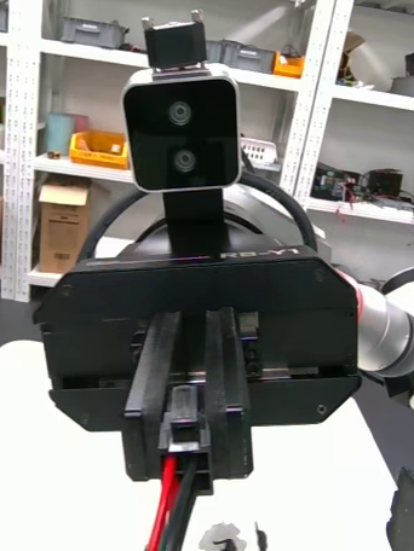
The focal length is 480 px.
[request] If I'm looking through this camera, how far away is the plug near x=183, y=435?
(A) 0.11 m (B) 0.07 m
[reply] (A) 0.11 m
[request] Where along the depth axis is the spot at x=305, y=538, counting from the camera?
(A) 0.64 m (B) 0.34 m (C) 1.22 m (D) 2.30 m
[reply] (A) 0.64 m
[request] Measure how far the plug near x=183, y=435 and the spot at x=348, y=189 are from each other.
(A) 2.69 m (B) 4.24 m (C) 1.71 m
[reply] (A) 2.69 m
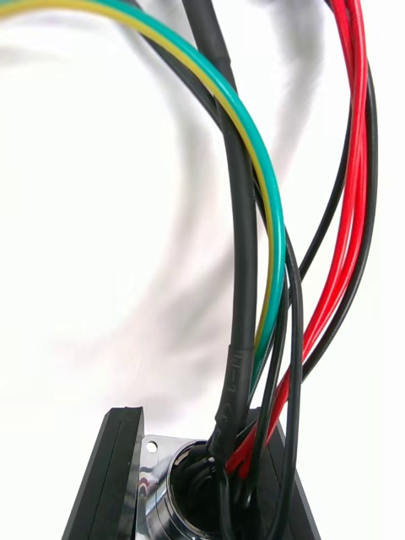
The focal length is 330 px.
[request] If I'm looking through this camera, how far away is the round metal socket near x=172, y=499?
(A) 0.08 m (B) 0.05 m
[reply] (A) 0.08 m
[request] Where along the depth axis is the spot at x=356, y=426, counting from the camera?
(A) 0.14 m (B) 0.87 m (C) 0.47 m (D) 0.26 m
[reply] (A) 0.14 m
[request] Measure how far the spot at x=356, y=426 and the spot at x=163, y=482 are from each other.
(A) 0.05 m (B) 0.09 m
[reply] (B) 0.09 m
